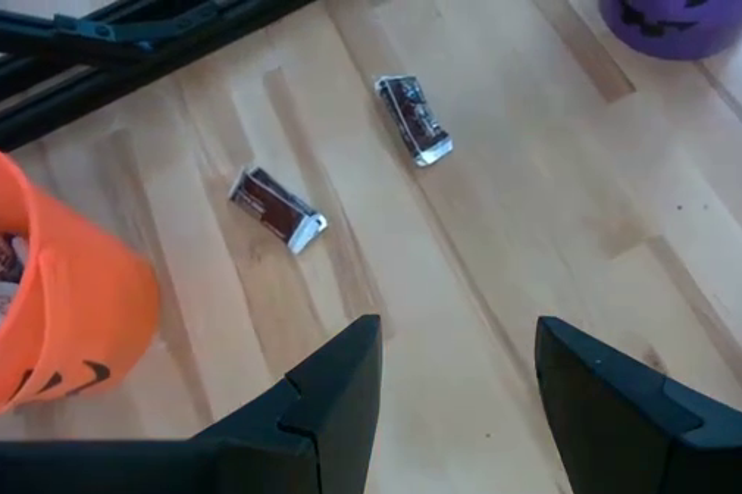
How long is the dark brown candy bar located at 425,138 at its longest point (mm)? Tell me briefly.
That's around 71 mm.
What's the minimum gripper opening that fits around the dark brown candy bar located at 425,138 (mm)? Tell me briefly.
That'd be about 25 mm.
How far away from the viewer does the orange basket sit (mm)? Tell me briefly.
Looks like 247 mm.
